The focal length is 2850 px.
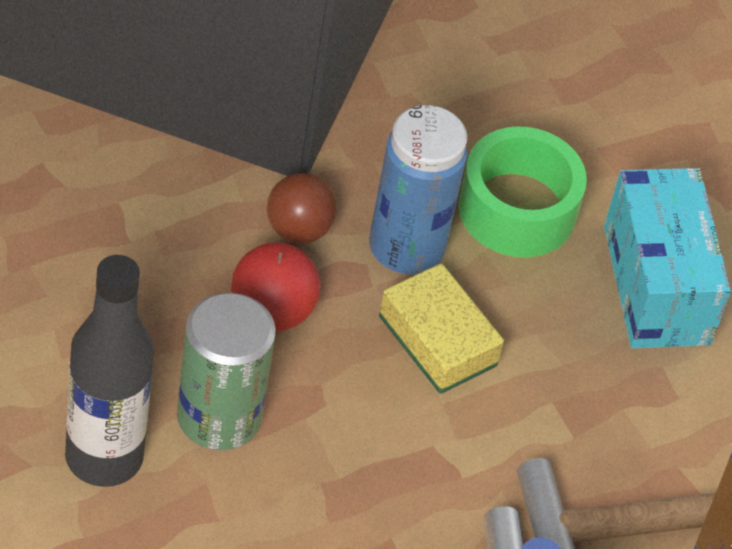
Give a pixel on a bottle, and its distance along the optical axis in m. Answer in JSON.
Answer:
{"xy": [110, 381], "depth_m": 2.040}

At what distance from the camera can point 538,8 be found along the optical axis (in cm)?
249.8

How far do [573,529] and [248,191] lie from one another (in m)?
0.410

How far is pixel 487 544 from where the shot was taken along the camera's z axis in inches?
84.34

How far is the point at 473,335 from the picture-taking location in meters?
2.231

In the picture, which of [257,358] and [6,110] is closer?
[257,358]

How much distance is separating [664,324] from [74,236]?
1.567 feet

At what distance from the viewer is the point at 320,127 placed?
91.79 inches

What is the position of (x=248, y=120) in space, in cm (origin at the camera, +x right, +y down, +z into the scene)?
(-9.6, -12.6, 231.5)

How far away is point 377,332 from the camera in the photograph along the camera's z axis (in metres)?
2.266

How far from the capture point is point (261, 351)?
2.094 m

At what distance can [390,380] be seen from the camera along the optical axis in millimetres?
2239

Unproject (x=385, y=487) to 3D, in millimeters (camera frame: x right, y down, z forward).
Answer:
(15, 163, 2178)

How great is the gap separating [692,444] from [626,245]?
6.77 inches

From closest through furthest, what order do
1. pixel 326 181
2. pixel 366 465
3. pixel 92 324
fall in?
pixel 92 324
pixel 366 465
pixel 326 181

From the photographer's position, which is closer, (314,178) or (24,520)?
(24,520)

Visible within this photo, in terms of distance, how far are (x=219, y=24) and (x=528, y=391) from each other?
378 mm

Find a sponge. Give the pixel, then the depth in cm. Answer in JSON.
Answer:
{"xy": [441, 328], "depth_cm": 223.1}

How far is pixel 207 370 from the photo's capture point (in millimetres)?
2098
